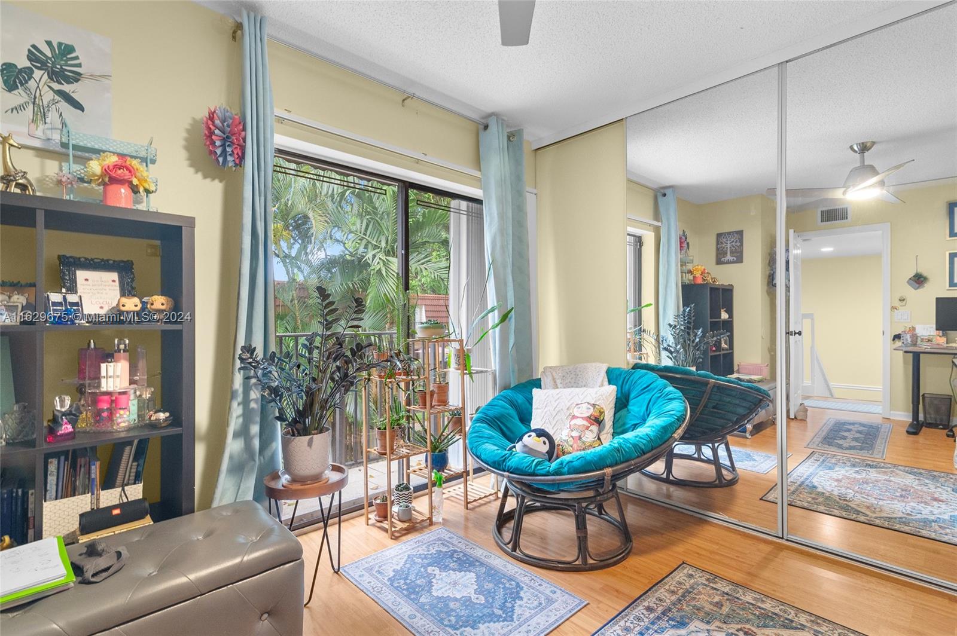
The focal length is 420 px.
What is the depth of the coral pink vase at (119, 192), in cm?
148.2
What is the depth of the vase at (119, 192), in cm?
148.2
